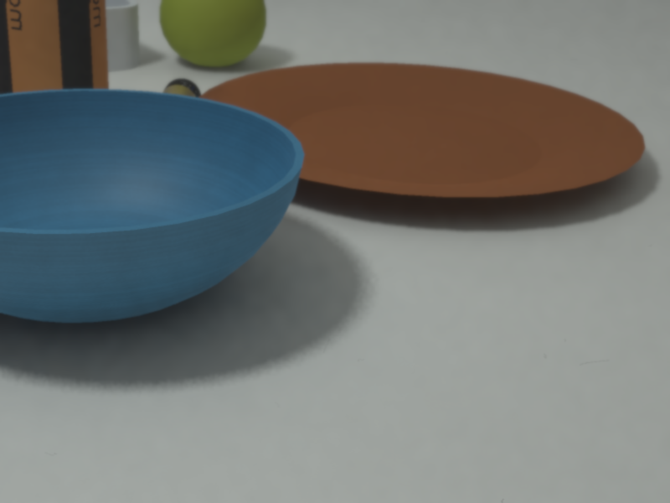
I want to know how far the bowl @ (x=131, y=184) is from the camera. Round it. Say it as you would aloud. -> Seventeen inches
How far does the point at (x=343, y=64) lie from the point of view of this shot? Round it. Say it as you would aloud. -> Twenty-five inches
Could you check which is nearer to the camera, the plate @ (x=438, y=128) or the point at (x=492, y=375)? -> The point at (x=492, y=375)
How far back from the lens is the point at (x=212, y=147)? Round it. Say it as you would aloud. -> Seventeen inches
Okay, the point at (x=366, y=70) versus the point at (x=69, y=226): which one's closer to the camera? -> The point at (x=69, y=226)
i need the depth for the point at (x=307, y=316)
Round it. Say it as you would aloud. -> Fourteen inches
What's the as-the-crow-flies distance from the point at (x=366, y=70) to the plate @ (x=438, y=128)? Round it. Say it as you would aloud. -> Three inches
